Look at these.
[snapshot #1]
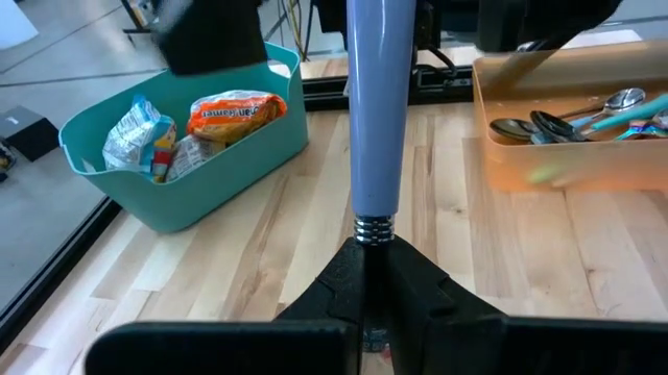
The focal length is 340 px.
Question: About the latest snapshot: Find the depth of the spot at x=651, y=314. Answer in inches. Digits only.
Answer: 9.9

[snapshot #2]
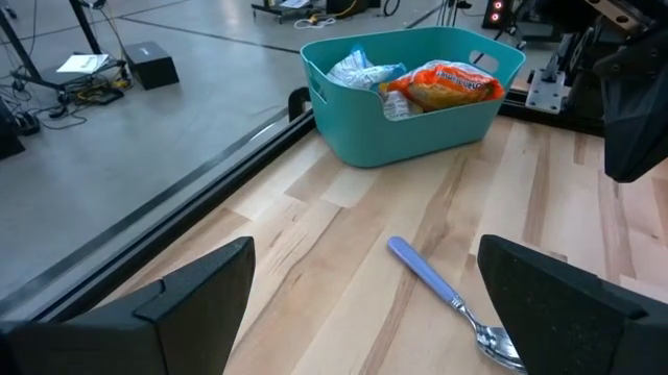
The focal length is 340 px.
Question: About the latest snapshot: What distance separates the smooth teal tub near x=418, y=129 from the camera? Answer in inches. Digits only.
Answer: 16.5

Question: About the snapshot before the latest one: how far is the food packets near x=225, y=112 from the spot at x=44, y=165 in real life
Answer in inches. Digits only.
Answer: 110.7

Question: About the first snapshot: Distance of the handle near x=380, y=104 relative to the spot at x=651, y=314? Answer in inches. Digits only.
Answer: 11.9

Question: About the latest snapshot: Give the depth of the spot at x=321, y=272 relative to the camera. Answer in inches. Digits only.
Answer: 12.7

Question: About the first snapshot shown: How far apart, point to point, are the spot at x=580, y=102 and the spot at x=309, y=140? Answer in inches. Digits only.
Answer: 14.3

